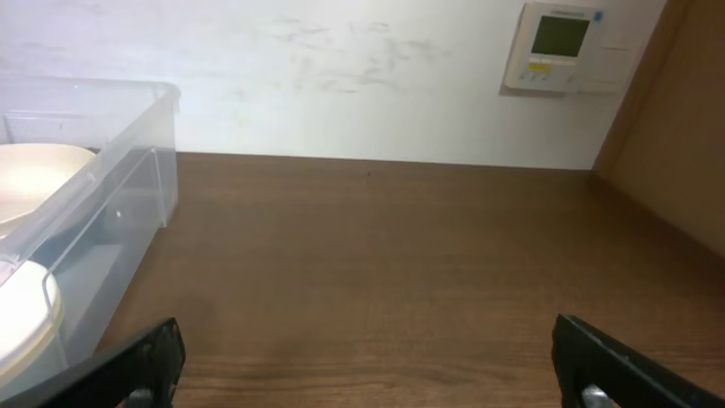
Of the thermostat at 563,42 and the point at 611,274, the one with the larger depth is the thermostat at 563,42.
